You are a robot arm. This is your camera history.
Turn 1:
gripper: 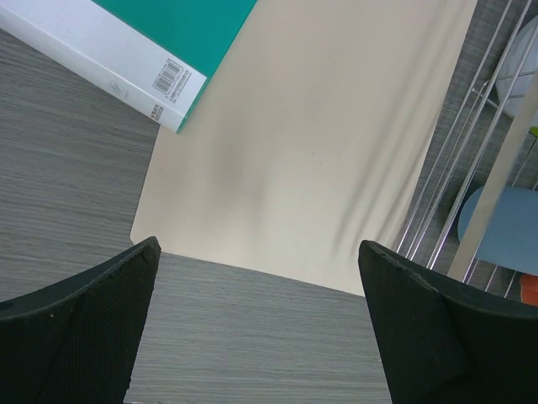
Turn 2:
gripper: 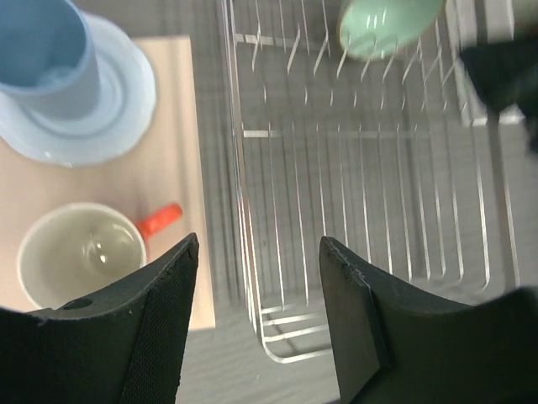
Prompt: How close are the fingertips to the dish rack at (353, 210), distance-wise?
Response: 29.9cm.

